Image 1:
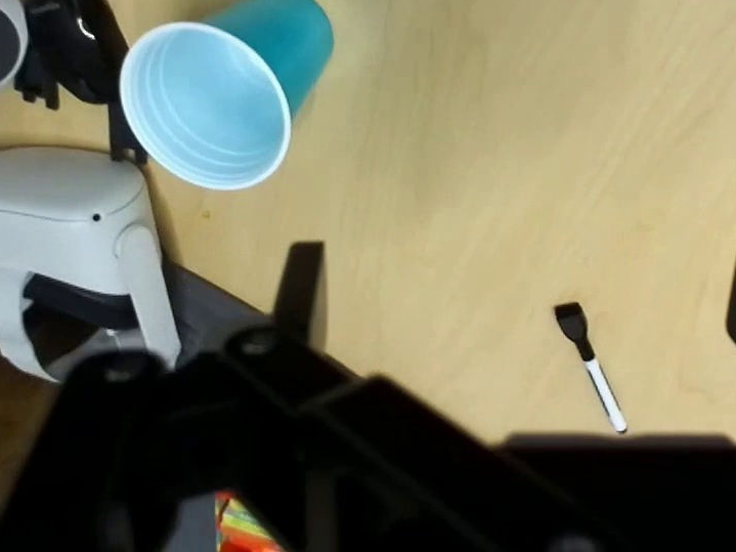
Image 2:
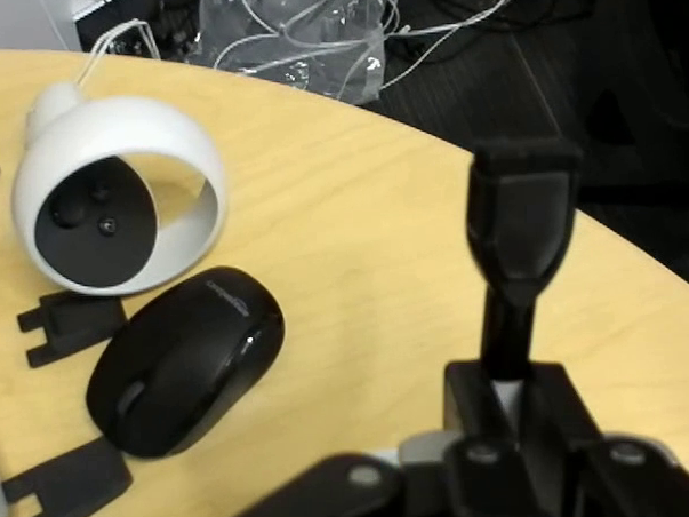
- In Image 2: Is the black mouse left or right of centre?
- Left.
